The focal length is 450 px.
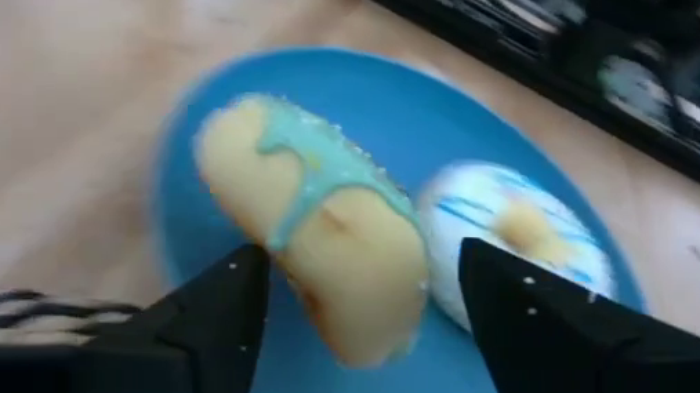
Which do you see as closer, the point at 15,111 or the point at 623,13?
the point at 15,111

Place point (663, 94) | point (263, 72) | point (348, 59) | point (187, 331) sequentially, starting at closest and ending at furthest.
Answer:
point (187, 331) < point (263, 72) < point (348, 59) < point (663, 94)

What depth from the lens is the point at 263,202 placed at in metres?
0.098

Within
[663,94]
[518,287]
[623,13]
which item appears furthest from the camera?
[663,94]

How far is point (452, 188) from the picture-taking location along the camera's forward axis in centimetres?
17.3

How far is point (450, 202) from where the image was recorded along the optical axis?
0.168 meters

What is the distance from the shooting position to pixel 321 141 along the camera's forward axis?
0.104m

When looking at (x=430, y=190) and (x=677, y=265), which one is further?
(x=677, y=265)

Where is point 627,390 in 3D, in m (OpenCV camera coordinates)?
(0.035, 0.024, 0.059)

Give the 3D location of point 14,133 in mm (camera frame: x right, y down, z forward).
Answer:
(-116, -22, 146)

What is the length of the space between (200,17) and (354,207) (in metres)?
0.190

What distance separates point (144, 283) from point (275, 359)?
0.046 meters

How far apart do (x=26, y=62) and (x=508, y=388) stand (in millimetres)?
198

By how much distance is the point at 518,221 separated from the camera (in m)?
0.166

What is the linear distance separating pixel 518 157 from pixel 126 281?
0.183 m

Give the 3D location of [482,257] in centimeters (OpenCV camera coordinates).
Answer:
(2.8, 1.3, 9.6)

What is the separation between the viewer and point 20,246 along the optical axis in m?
0.124

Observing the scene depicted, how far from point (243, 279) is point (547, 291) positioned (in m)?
0.053

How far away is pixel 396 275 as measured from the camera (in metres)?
0.097

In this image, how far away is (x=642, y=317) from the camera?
0.070 meters

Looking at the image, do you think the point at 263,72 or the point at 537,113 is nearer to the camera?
the point at 263,72

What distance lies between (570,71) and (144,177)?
317 millimetres

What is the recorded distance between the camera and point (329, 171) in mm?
98
